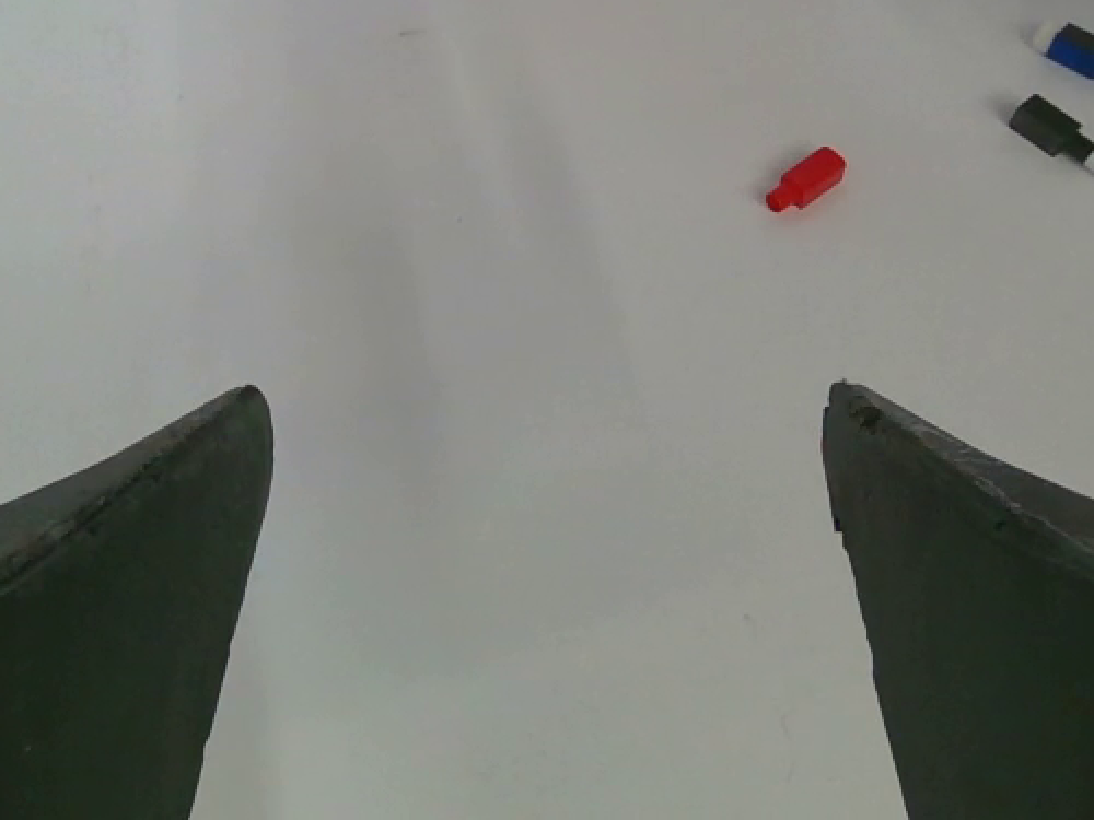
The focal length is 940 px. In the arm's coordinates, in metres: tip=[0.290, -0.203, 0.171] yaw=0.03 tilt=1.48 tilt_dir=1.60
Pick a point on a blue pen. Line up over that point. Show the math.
Blue pen: pixel (1071, 44)
Where the gripper would land: (573, 659)
Offset right in the picture ~ 0.216 m
Offset up in the picture ~ 0.241 m
Picture right, in the arm's axes = (cos(yaw), sin(yaw)) = (cos(0.03), sin(0.03)) = (1.000, 0.030)
Picture up, in the arm's axes = (-sin(yaw), cos(yaw)) = (-0.030, 1.000)
Move = offset right * picture right + offset up * picture up = 0.216 * (1.000, 0.030) + 0.241 * (-0.030, 1.000) = (0.209, 0.247) m
Target = tip + move = (0.290, -0.203) + (0.209, 0.247) = (0.499, 0.044) m
Length of the move = sqrt(0.209**2 + 0.247**2) = 0.324 m
Lined up already (within 0.02 m)? 0.324 >= 0.02, so no
